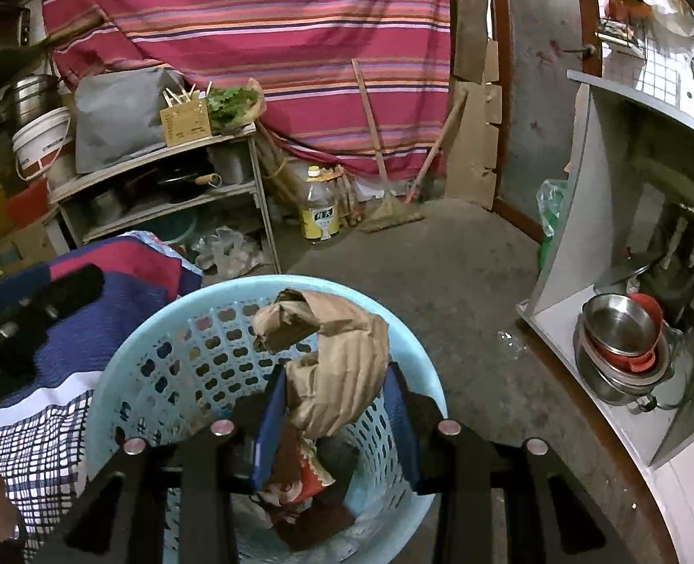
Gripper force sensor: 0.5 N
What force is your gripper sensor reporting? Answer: My gripper force sensor reads 0.5 N.
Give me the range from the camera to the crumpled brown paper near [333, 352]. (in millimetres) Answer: about 105 mm
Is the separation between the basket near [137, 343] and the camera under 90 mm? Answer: no
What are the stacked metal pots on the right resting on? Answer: The bottom of a grey shelf unit
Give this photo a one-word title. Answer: Tidying
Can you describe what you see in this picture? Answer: A two-fingered gripper holds a piece of crumpled brown paper over a light blue plastic basket in a cluttered room with shelves, pots, brooms and a striped pink cloth hanging at the back.
